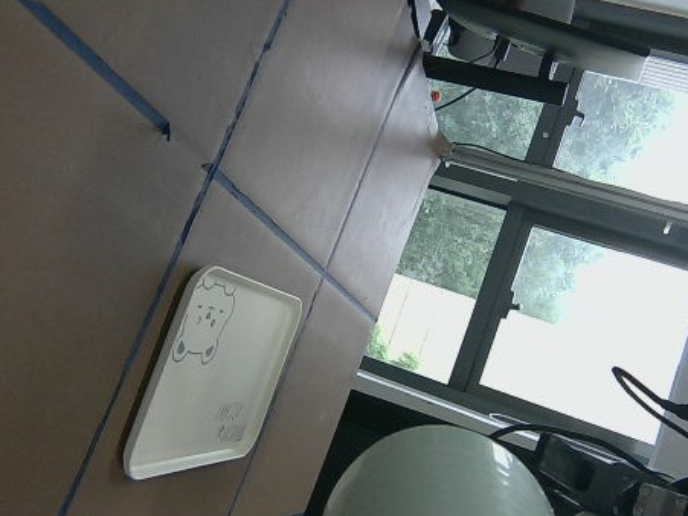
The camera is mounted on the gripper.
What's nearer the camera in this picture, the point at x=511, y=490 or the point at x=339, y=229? point at x=511, y=490
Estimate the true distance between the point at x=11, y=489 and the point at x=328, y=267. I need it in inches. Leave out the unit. 23.3
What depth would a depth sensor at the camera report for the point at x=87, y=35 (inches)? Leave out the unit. 19.2
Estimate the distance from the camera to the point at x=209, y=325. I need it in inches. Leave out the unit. 30.3
